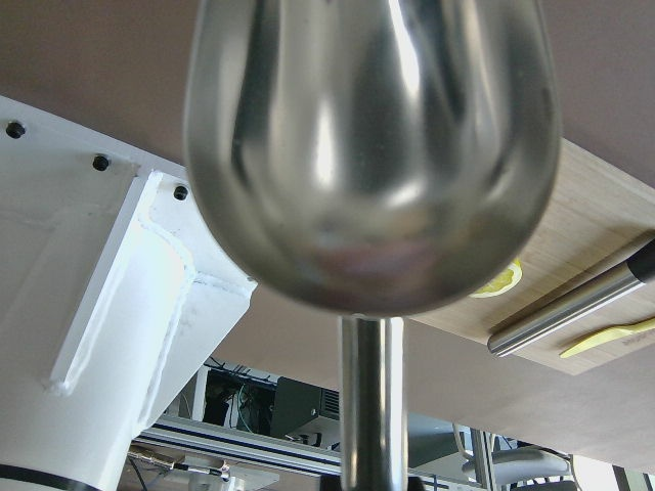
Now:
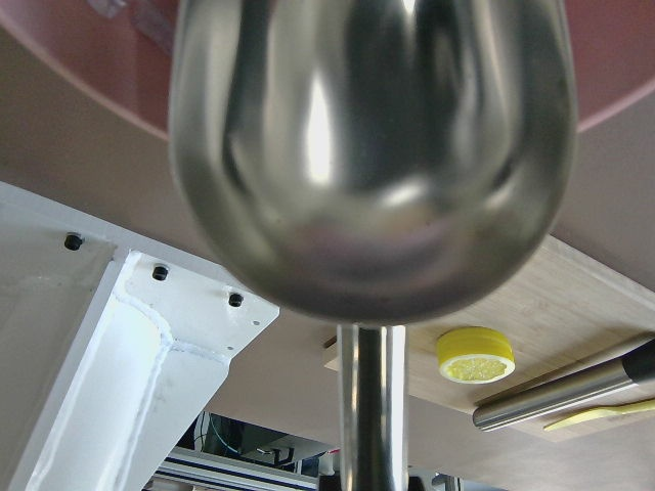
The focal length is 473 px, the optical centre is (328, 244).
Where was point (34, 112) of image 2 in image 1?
[61, 29]
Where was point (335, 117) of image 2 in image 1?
moved
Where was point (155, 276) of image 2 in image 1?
[176, 196]
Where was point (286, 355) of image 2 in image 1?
hidden
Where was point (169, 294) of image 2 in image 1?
[191, 219]
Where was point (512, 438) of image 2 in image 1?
[531, 375]
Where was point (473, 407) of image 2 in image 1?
[487, 335]
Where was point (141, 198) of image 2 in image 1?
[160, 116]
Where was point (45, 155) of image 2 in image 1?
[72, 76]
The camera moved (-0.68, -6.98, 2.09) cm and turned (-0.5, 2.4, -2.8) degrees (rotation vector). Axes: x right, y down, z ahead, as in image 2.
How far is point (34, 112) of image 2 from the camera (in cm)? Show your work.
Same point in image 1: (61, 29)
Lens distortion: small
Corrected for the turn = (61, 29) rotated by (0.5, -2.4, 2.8) degrees = (44, 5)
Parallax in y = 5 - 112 = -107 px
Pixels from centre = 5 - 244 = -239 px
Depth = (focal length * move down - pixels from centre * move ahead) / parallax = (473 * (-6.98) - (-239) * 2.09) / (-107) = (-3301.54 - (-499.51)) / (-107) = -2802.03 / (-107) = 26.2 cm
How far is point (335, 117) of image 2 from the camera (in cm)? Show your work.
Same point in image 1: it moved, so can't triangulate
Depth by eye ~ 10.9 cm
